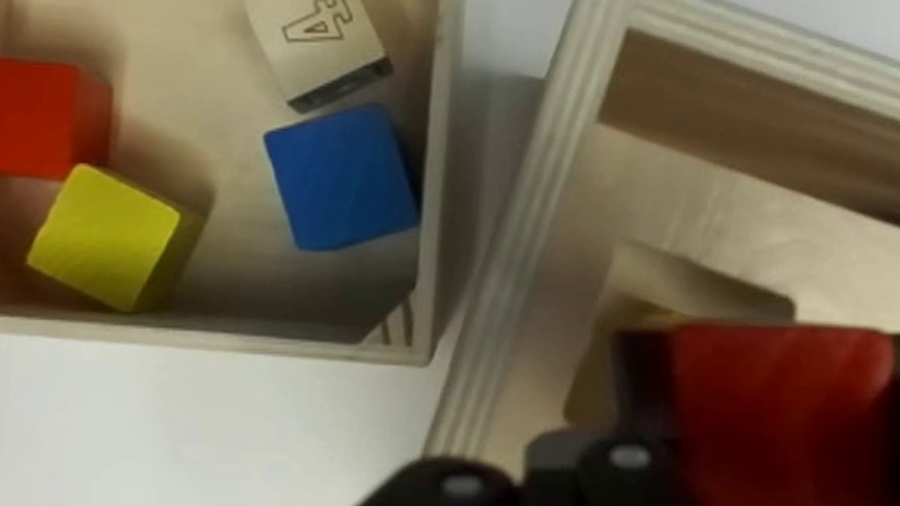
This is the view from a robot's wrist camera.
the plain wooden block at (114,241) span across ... 3.6 cm.
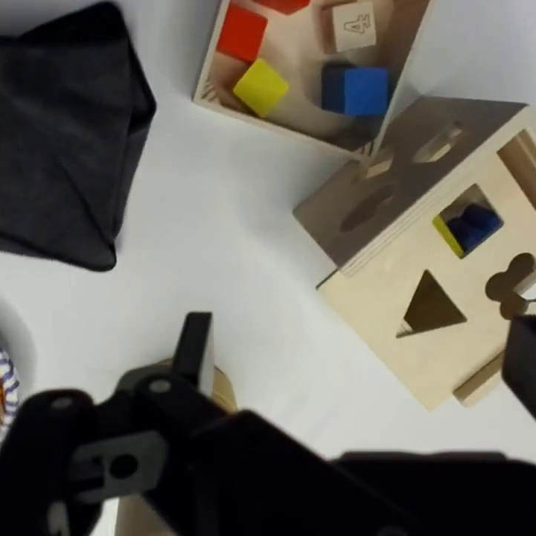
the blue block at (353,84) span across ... 3.2 cm.
